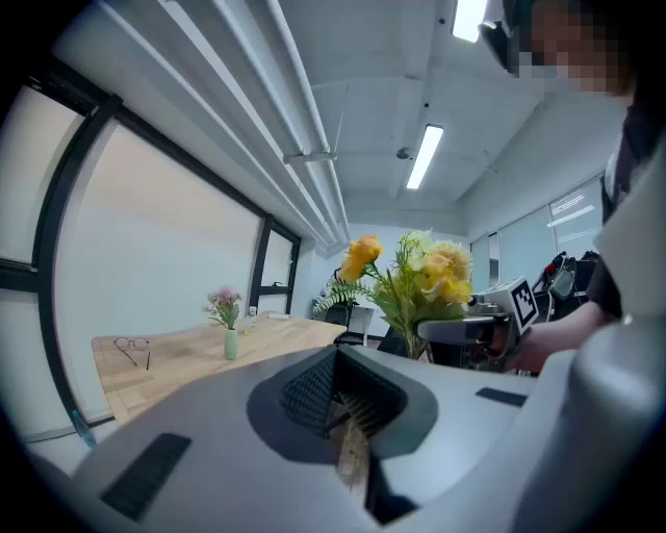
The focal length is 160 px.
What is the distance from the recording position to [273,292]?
6.656ft

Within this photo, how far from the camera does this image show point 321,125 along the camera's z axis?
0.79 m

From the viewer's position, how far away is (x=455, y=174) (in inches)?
88.93

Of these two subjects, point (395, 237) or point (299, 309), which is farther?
point (395, 237)

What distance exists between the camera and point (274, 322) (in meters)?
1.14

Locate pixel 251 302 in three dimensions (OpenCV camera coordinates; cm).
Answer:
(-89.9, 39.3, 160.3)

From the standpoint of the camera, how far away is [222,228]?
1.20m

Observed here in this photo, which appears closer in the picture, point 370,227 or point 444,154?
point 444,154

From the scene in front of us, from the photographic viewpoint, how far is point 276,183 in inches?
53.12

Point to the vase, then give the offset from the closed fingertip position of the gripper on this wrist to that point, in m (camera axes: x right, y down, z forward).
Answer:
(230,341), offset (-0.402, 0.237, 0.400)

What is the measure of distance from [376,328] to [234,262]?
280.0cm

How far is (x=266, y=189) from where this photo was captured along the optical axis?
3.947ft

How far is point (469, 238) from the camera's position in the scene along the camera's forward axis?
9.282ft

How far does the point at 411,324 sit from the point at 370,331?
10.561ft

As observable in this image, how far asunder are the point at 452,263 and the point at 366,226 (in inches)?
140.21

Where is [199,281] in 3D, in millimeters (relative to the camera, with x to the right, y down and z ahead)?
(-1056, 116, 1023)

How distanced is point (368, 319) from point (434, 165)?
3.17 m

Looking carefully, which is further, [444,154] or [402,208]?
[402,208]
